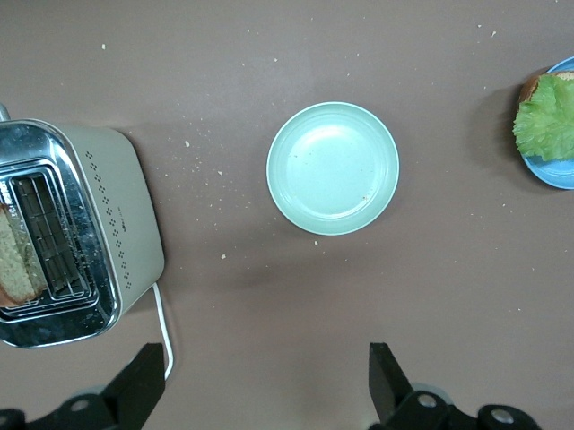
How far is the blue plate at pixel (x=334, y=156) beyond where the jaws currently end, along the gripper axis? [cm]
Answer:
38 centimetres from the fingertips.
Please report the up or down distance, in the wrist camera image, between the gripper's pointing line and the blue plate at pixel (x=334, y=156). [cm]
Answer:
13 centimetres up relative to the gripper axis.
Check whether the toaster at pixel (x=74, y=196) lies right of the TCP.
Answer:
no
Ignoring left-right and up-down, how far ahead of the fingers along the gripper's axis is the toaster? [cm]
Answer:
That'd be 20 centimetres.
My fingers vs the blue plate at pixel (x=334, y=156): how far apart, left to right? [cm]
Answer:
Looks like 8 centimetres to the right.
